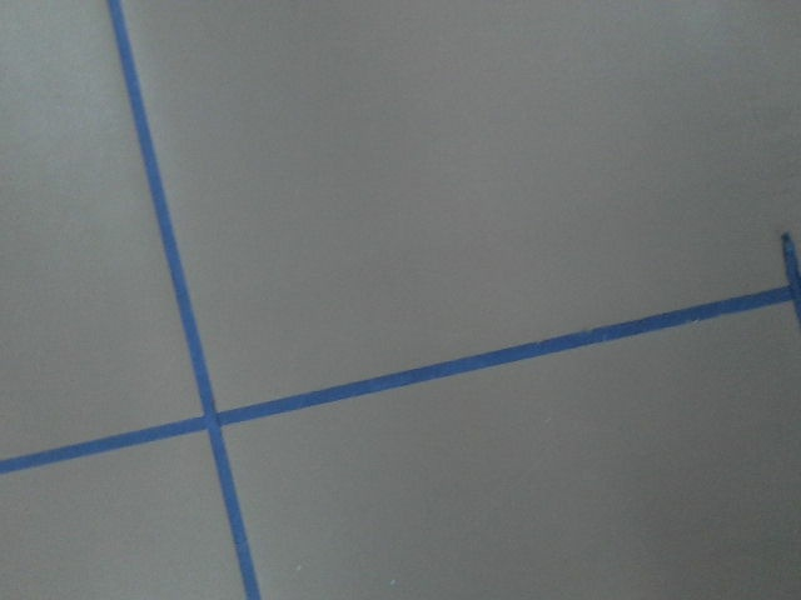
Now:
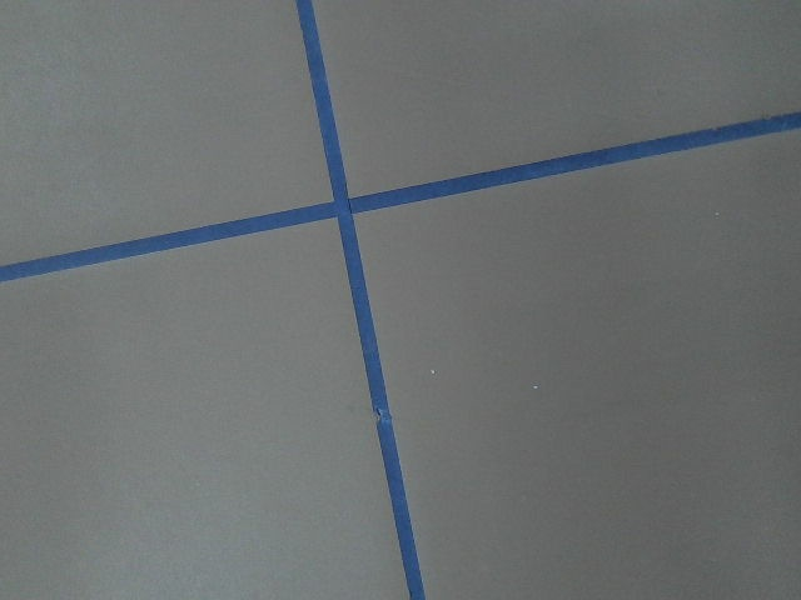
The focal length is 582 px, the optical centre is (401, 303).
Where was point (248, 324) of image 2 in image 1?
[135, 526]
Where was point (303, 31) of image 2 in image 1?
[175, 267]
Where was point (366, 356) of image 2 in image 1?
[238, 555]
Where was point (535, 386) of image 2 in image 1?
[391, 582]
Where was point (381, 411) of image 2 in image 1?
out of view
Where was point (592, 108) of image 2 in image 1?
[429, 326]
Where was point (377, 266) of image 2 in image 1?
[245, 473]
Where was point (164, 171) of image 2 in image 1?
[61, 391]
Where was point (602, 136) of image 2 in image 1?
[439, 351]
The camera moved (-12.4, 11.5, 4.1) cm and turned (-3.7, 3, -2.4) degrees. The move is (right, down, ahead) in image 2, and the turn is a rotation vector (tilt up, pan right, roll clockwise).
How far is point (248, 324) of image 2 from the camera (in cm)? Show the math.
Same point in image 1: (135, 526)
Lens distortion: small
Corrected for the turn = (135, 526) rotated by (3.7, -3, 2.4) degrees = (95, 477)
Parallax in x = 95 - 248 = -153 px
Pixels from centre = 95 - 401 = -306 px
Depth = (focal length * move right - pixels from centre * move ahead) / parallax = (582 * (-12.4) - (-306) * 4.1) / (-153) = (-7216.8 - (-1254.6)) / (-153) = -5962.2 / (-153) = 39.0 cm
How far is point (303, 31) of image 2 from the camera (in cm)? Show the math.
Same point in image 1: (175, 267)
Lens distortion: small
Corrected for the turn = (175, 267) rotated by (3.7, -3, 2.4) degrees = (140, 217)
Parallax in y = 217 - 31 = 186 px
Pixels from centre = 217 - 303 = -86 px
Depth = (focal length * move down - pixels from centre * move ahead) / parallax = (582 * 11.5 - (-86) * 4.1) / 186 = (6693 - (-352.6)) / 186 = 7045.6 / 186 = 37.9 cm
